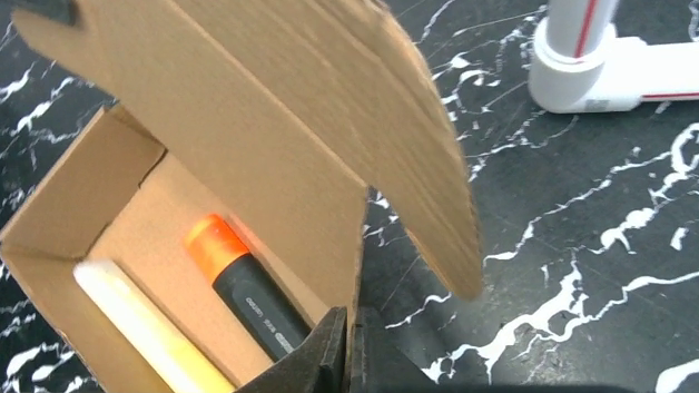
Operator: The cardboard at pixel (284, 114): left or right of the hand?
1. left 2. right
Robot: 1
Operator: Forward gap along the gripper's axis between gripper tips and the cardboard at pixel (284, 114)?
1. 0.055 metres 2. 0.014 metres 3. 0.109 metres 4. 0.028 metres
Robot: 4
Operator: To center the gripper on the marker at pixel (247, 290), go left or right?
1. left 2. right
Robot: 1
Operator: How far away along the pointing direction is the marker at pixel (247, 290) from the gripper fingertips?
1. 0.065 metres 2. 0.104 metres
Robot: 1
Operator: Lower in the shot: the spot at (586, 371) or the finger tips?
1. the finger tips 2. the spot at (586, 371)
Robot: 2
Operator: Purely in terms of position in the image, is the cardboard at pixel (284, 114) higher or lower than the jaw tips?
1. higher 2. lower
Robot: 1
